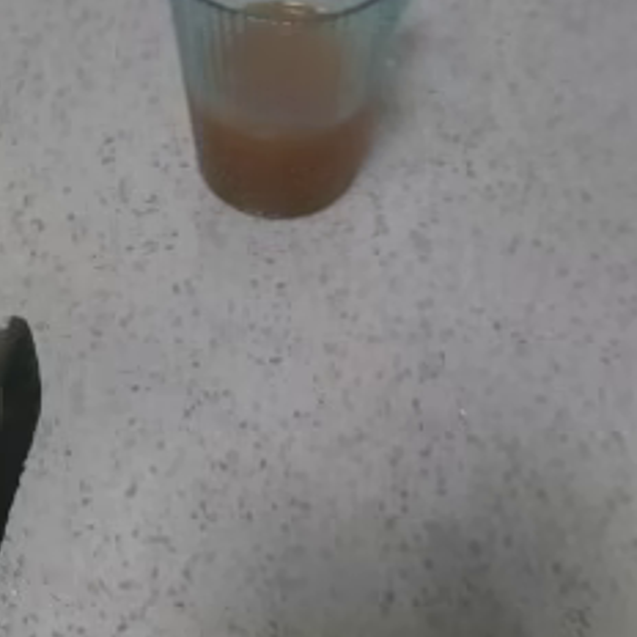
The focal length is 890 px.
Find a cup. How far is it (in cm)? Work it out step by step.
Location: (289, 56)
Edge pixels: (179, 60), (388, 60)
Size in pixels = 388 - 179 = 209 px
True size ≈ 7.5 cm
Depth = focal length × true size / size in pixels = 890 × 7.5 / 209 = 31.9 cm
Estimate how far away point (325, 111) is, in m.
0.32
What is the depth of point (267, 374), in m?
0.35
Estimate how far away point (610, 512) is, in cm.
32.5
